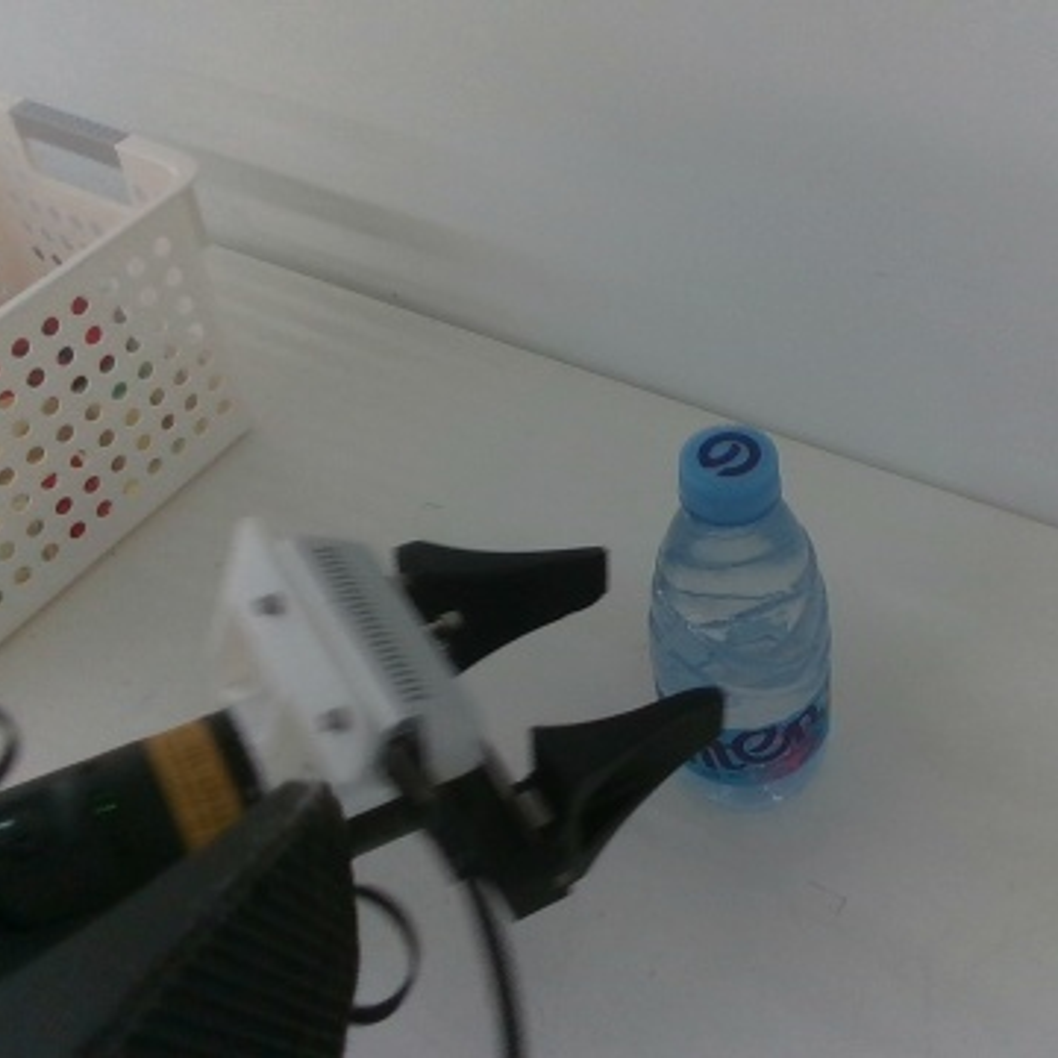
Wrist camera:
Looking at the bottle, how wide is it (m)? Approximately 0.061 m
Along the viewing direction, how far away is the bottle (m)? Approximately 0.428 m
